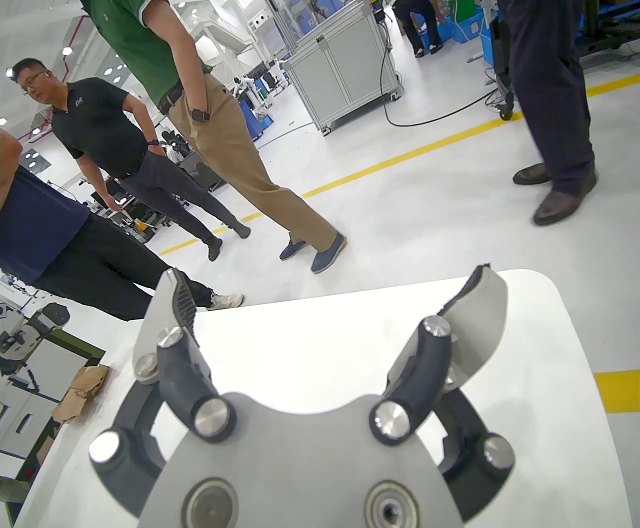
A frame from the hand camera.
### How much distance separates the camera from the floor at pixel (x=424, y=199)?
126.7cm

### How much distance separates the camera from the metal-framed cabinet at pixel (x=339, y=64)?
215.0cm

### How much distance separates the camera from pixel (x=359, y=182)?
171.2cm

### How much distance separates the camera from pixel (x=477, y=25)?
236.8cm

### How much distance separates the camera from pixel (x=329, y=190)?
185.6cm

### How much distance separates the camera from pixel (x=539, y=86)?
69.1cm

